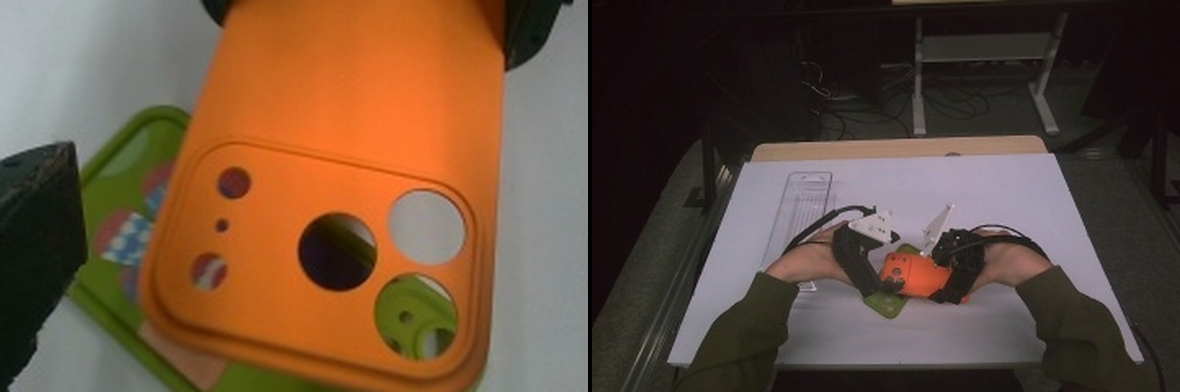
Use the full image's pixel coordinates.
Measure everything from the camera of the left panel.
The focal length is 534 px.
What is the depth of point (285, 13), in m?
0.144
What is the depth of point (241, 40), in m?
0.139
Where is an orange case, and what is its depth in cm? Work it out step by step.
Location: (348, 113)
Edges: (201, 97), (499, 155)
Size in the image = √((499 − 201)² + (155 − 97)²) = 304 px
Real size ≈ 7.3 cm
Distance = focal length × real size ÷ size in the image = 534 × 7.3 ÷ 304 = 12.8 cm
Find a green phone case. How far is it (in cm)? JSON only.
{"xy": [143, 202], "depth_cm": 19.1}
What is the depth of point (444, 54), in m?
0.138
